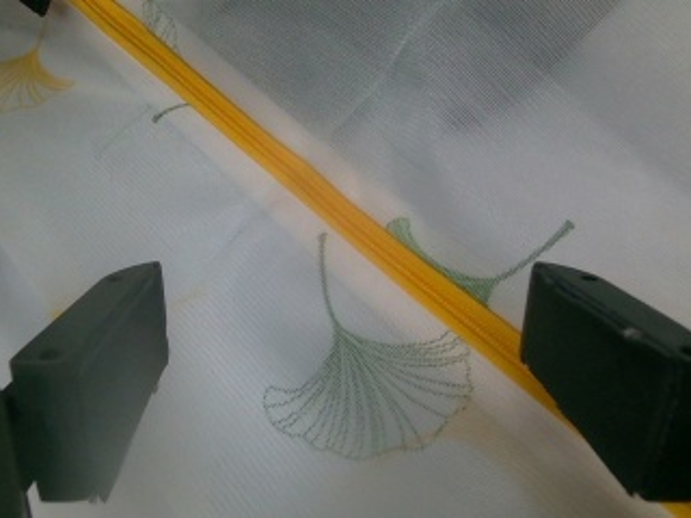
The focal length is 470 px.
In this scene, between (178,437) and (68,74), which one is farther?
(68,74)

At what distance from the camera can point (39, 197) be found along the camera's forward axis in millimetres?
163

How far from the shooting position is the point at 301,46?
0.539ft

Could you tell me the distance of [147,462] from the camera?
0.425 feet

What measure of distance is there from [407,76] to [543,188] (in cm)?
5.8

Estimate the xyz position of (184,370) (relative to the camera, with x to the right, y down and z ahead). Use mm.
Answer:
(-49, 34, 139)

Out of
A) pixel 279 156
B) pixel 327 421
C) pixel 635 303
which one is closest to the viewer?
pixel 635 303

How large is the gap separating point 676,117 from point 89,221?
19.6 cm

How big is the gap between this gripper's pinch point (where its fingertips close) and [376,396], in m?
0.038

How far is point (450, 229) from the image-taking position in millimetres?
150

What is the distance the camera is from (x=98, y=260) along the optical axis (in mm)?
155

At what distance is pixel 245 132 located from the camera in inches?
6.31

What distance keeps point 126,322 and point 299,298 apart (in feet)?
0.234

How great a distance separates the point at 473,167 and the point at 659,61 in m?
0.072

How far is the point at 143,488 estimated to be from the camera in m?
0.127

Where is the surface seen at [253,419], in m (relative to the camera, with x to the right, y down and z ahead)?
(-0.027, 0.046, 0.134)

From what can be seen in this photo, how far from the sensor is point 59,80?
0.568 ft

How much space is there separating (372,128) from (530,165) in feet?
0.171

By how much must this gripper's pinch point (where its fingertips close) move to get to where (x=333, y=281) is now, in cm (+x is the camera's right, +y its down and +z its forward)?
(-0.3, 0.1, 3.2)

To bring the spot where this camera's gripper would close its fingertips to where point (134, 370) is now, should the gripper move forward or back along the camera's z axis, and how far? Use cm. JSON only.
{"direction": "back", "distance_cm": 3.3}

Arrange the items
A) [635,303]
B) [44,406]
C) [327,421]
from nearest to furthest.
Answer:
1. [44,406]
2. [635,303]
3. [327,421]

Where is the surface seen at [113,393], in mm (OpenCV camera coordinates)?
(-37, 21, 71)

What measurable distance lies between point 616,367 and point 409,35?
0.422 feet

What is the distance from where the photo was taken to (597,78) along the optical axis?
167 mm

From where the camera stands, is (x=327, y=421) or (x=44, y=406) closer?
(x=44, y=406)

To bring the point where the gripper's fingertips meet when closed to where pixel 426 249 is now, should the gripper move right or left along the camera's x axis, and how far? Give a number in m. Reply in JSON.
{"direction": "right", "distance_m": 0.026}

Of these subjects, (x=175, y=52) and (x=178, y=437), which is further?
(x=175, y=52)
